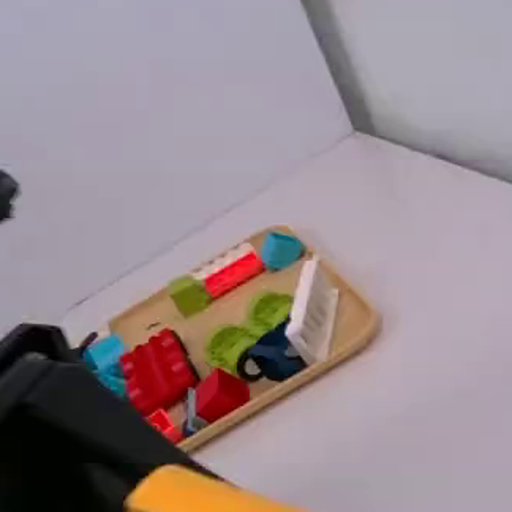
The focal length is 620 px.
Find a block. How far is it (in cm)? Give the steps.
Position in the image: (188, 291)
Edges: (180, 276), (198, 312)
Size in the image = √((198 - 180)² + (312 - 276)²) = 40 px
True size ≈ 4.0 cm
Depth = focal length · true size / size in the image = 620 · 4.0 / 40 = 62.0 cm
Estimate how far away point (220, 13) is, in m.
0.728
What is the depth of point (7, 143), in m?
0.714
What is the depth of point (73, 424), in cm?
15.2
